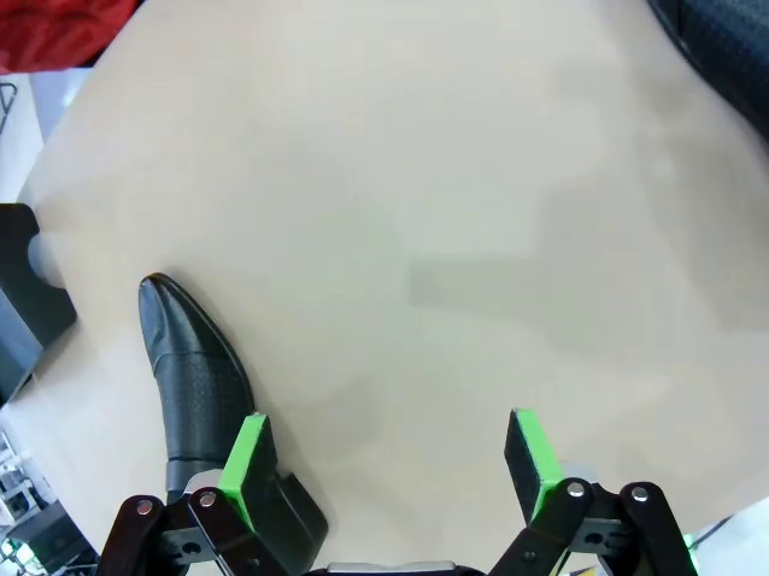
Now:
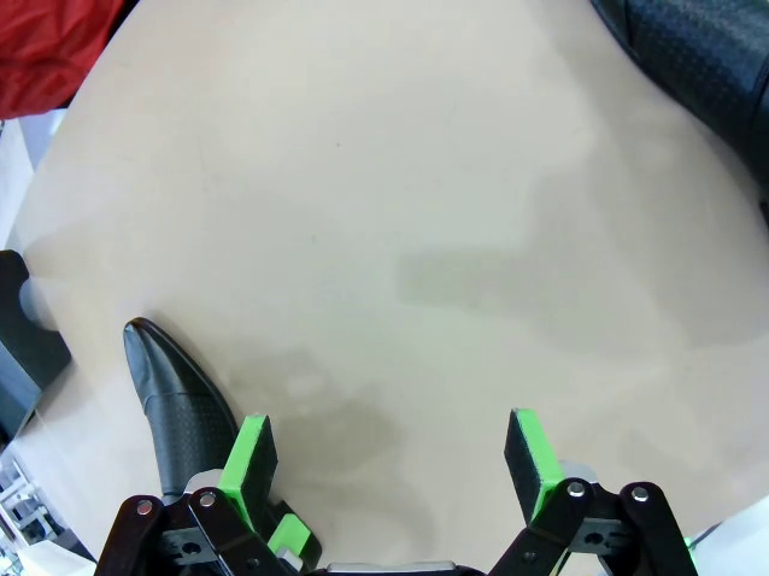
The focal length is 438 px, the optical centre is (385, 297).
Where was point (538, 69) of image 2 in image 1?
[591, 47]
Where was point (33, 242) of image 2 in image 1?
[46, 196]
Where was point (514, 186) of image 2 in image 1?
[562, 156]
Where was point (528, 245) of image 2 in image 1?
[573, 215]
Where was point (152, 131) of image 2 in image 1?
[189, 82]
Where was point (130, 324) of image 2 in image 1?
[147, 279]
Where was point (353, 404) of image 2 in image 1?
[380, 371]
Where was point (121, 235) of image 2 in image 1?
[144, 188]
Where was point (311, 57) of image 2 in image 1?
[366, 16]
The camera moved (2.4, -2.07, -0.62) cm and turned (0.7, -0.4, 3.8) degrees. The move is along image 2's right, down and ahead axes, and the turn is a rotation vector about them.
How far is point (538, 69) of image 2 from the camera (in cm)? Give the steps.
Same point in image 1: (591, 47)
Lens distortion: too large to triangulate
Depth ≈ 20.2 cm
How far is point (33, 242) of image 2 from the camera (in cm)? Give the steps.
Same point in image 1: (46, 196)
Lens distortion: too large to triangulate
Depth ≈ 38.6 cm
